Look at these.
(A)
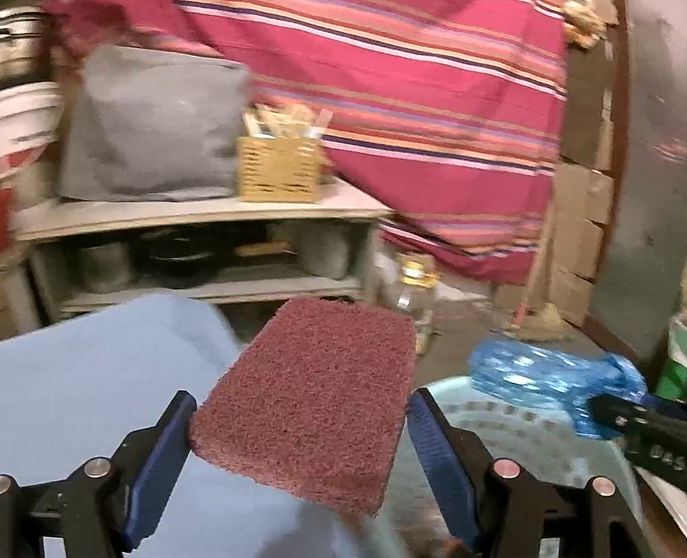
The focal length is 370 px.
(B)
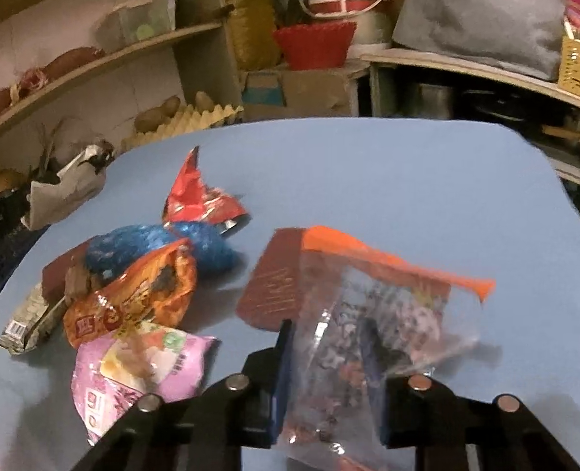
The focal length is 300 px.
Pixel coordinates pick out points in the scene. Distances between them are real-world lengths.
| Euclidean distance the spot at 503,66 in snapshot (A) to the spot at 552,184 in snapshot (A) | 22.6 inches |
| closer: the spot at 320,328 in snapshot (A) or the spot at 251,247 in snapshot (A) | The spot at 320,328 in snapshot (A) |
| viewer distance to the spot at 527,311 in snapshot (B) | 5.5 inches |
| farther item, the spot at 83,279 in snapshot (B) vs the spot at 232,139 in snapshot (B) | The spot at 232,139 in snapshot (B) |
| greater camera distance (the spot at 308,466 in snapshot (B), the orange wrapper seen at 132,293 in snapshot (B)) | The orange wrapper seen at 132,293 in snapshot (B) |
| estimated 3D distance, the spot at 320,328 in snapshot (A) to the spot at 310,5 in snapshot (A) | 40.7 inches |
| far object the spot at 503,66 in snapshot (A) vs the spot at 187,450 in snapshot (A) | The spot at 503,66 in snapshot (A) |
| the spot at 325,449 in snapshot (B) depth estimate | 3.5 inches |
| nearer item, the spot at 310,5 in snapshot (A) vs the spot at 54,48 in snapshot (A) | The spot at 54,48 in snapshot (A) |
